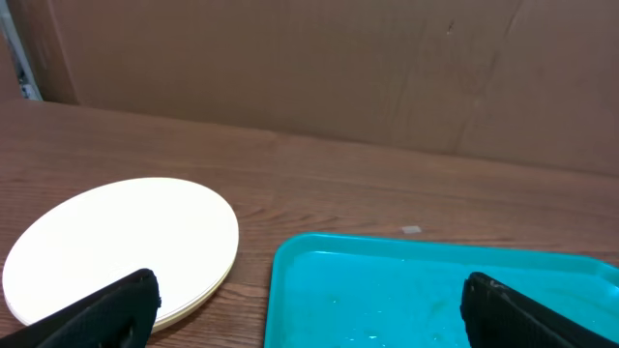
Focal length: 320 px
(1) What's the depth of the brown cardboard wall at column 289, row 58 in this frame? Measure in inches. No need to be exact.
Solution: 21 inches.
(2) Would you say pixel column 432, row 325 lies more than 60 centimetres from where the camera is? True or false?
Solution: False.
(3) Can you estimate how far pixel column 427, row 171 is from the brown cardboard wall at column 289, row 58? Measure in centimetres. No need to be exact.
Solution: 31 centimetres.
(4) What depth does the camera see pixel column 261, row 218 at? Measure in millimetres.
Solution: 377 millimetres.
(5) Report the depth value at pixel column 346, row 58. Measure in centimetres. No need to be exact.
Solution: 53 centimetres.
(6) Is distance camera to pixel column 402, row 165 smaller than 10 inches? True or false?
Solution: False.
